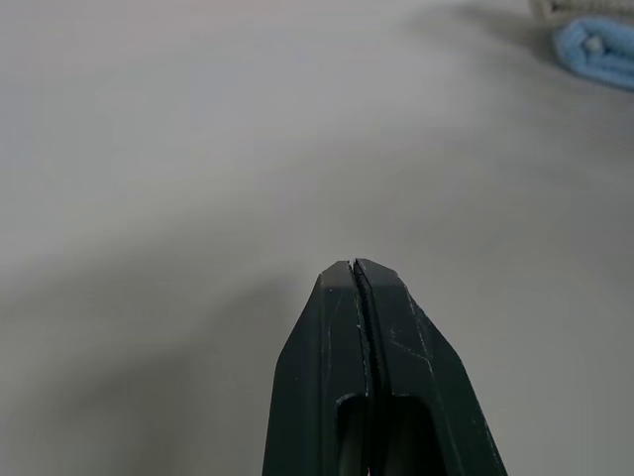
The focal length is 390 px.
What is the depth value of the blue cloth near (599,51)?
297 mm
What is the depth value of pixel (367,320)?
70 mm
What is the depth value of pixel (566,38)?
302 mm
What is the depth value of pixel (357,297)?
75 mm
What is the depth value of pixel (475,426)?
56 mm
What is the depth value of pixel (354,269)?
89 mm
